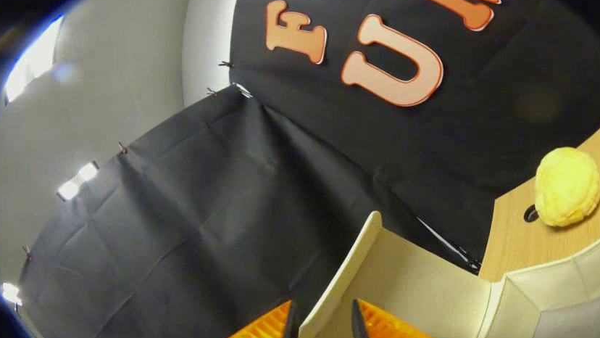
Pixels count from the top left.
Would you say the spot at x=240, y=297 sits under 100 centimetres away from the camera? Reply YES or NO.
Answer: YES
depth of the spot at x=308, y=286
Answer: 60.7 centimetres
What is the distance between the spot at x=240, y=297 and the spot at x=119, y=236, measured point to point?
Answer: 52.3 centimetres
From this vantage point, how far off is the spot at x=500, y=148?
Answer: 52.0 centimetres
How much is the distance from the spot at x=308, y=286 to the spot at x=500, y=148?
Answer: 75.2 centimetres
Is the spot at x=119, y=236 in excess of 100 centimetres from the lens? Reply YES or NO.
Answer: NO
Camera-to-spot at x=234, y=171 range?
Answer: 88.3 centimetres
